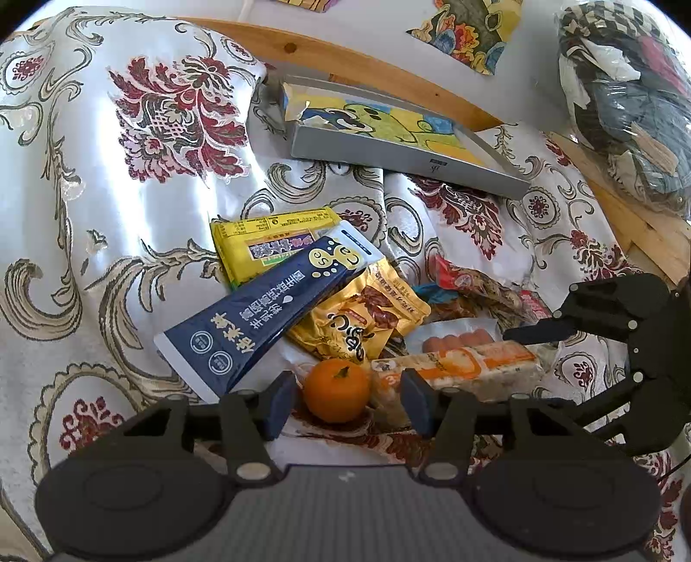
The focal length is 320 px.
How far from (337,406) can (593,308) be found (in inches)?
7.57

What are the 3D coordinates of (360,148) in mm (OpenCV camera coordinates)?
(13, -155, 302)

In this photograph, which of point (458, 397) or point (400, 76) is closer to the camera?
point (458, 397)

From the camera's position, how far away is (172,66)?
217 mm

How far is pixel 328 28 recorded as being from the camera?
1.372ft

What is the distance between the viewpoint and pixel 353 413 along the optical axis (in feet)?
0.51

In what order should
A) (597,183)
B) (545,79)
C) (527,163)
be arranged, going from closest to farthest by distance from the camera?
(527,163), (597,183), (545,79)

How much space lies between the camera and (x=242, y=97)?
0.898ft

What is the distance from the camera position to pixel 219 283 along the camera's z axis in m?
0.18

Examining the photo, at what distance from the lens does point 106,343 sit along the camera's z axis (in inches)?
4.28

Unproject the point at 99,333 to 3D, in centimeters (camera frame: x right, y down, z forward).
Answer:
(-11.3, 1.5, 11.3)

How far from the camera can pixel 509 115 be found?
24.77 inches

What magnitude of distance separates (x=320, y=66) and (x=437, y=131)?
0.798 feet

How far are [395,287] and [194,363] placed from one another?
15.3 cm

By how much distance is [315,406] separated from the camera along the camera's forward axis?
0.15m

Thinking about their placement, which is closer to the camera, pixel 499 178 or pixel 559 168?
pixel 499 178

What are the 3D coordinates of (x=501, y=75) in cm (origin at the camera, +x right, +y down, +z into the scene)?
(35.9, -52.8, 54.7)

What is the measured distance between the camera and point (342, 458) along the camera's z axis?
11.3 cm

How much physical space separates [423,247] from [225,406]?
0.806 feet

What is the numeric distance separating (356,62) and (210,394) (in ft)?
1.76

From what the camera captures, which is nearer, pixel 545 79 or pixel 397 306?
pixel 397 306

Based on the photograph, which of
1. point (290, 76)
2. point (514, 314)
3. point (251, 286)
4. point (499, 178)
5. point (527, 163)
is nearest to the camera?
point (251, 286)

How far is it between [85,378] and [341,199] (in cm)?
26.0
